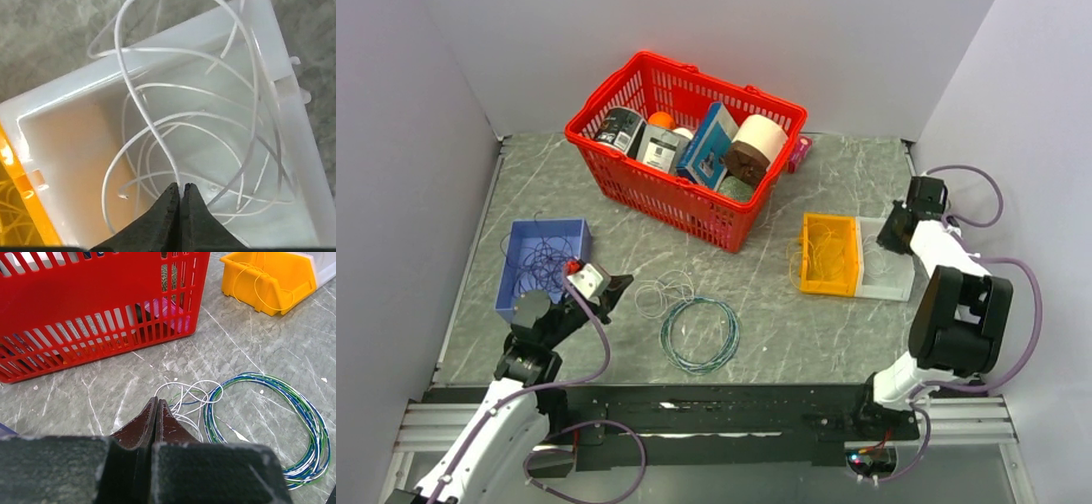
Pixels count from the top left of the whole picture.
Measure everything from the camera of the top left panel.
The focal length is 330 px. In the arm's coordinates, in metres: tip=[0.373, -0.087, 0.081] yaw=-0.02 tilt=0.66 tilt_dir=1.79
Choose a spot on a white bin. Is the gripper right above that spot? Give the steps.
White bin: at (299, 153)
Where the gripper would land: (204, 155)
Offset right in the picture: about 0.049 m
Offset up in the picture: about 0.022 m
Picture right, in the arm's axes = (cos(yaw), sin(yaw)) = (cos(-0.02), sin(-0.02)) = (1.000, -0.020)
Picture up, in the arm's axes = (-sin(yaw), cos(yaw)) = (0.020, 1.000)
Move = offset right * picture right + offset up * picture up = 0.049 * (1.000, -0.020) + 0.022 * (0.020, 1.000) = (0.049, 0.021) m
New position = tip + move = (0.373, -0.087) + (0.049, 0.021) = (0.422, -0.066) m
Distance to move = sqrt(0.049^2 + 0.021^2) = 0.053 m
Lined up (within 0.02 m)? 0.053 >= 0.02, so no
